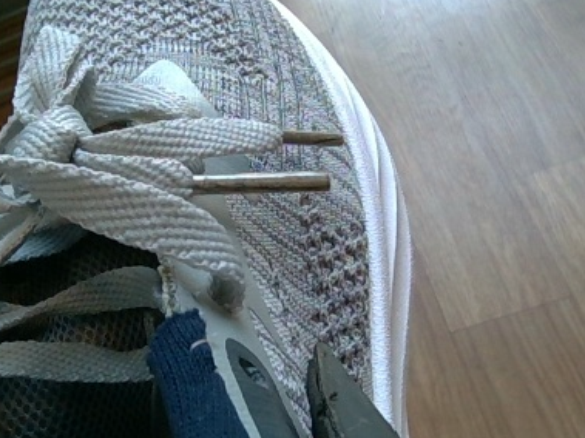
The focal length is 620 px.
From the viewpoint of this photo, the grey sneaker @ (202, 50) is 16.2 cm away.
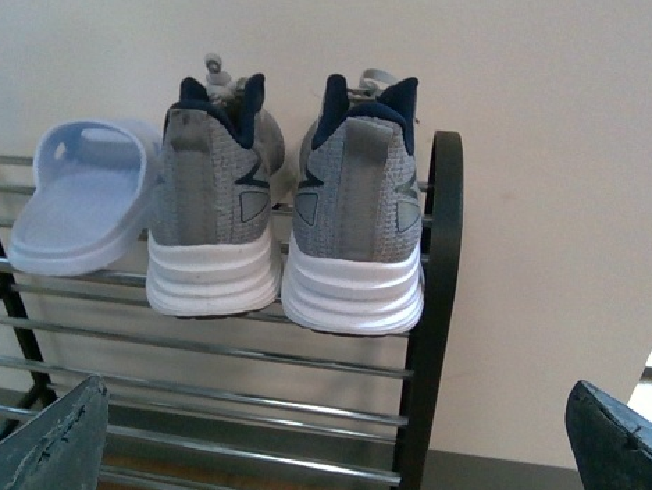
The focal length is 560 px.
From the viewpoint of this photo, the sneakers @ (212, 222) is 29.8 cm away.
